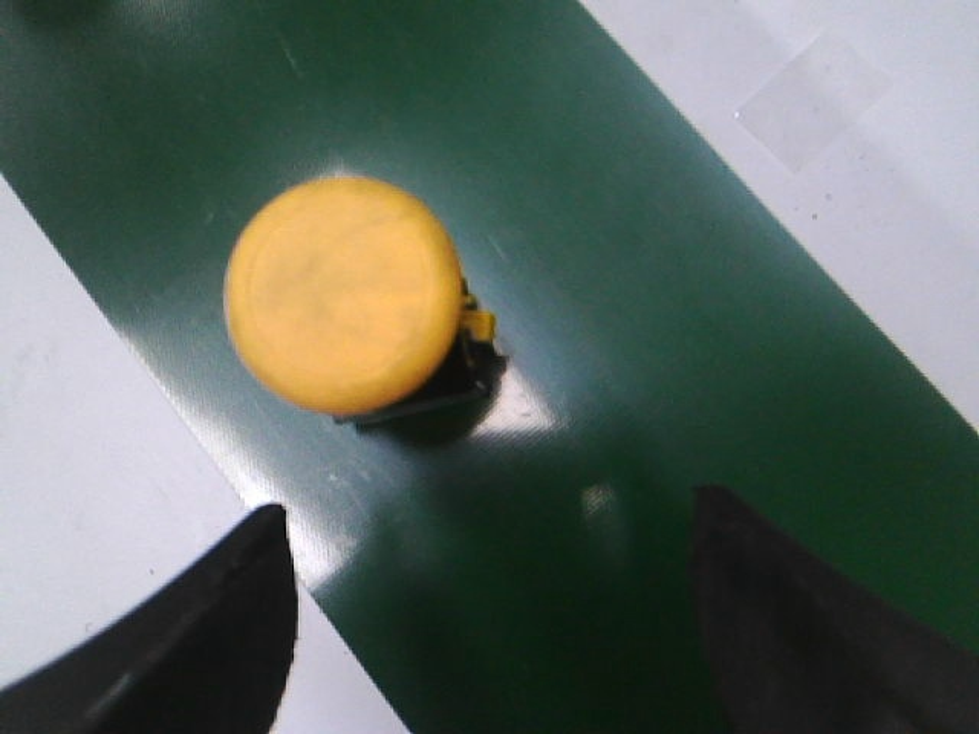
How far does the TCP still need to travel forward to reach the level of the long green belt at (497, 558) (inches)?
2.2 inches or so.
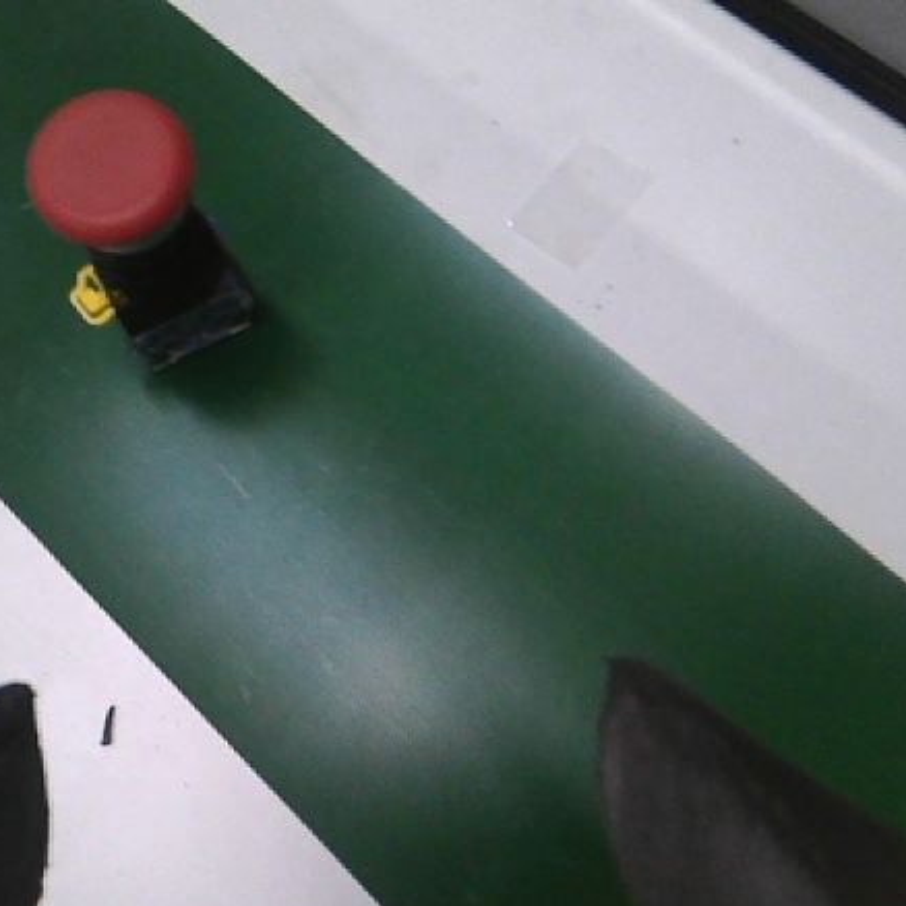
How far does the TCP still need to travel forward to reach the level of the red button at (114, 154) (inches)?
4.8 inches or so.
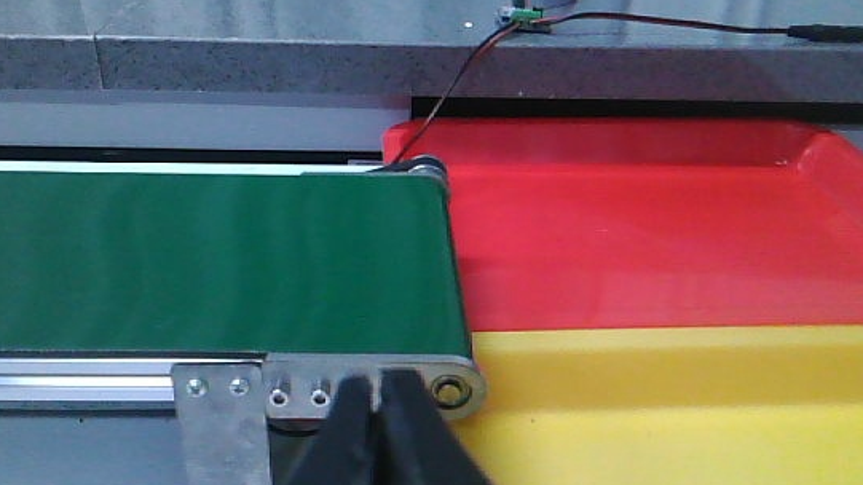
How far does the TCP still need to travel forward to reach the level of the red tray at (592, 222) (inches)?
15.3 inches or so.
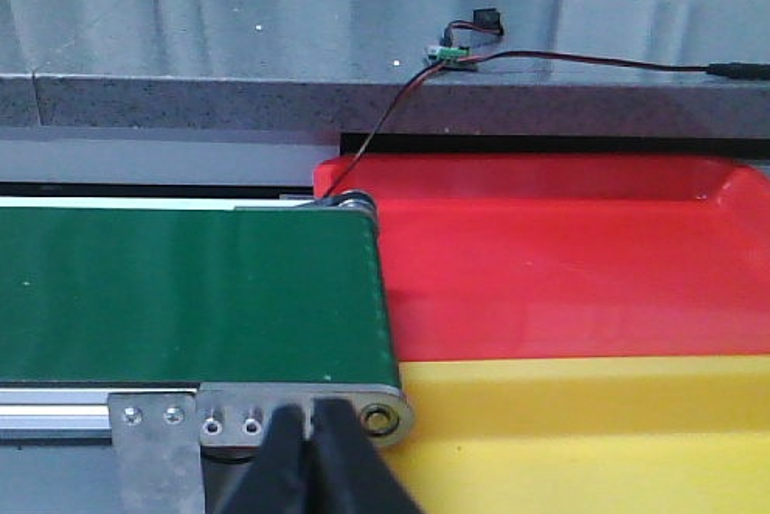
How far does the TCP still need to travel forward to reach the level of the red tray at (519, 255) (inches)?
15.3 inches or so.
